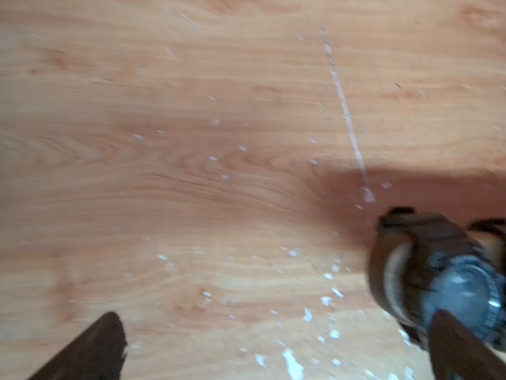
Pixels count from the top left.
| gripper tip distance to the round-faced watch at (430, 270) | 104 millimeters. |
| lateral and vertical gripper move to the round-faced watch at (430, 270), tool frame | Right: 82 millimeters, down: 35 millimeters. |
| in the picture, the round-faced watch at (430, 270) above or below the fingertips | Above. |
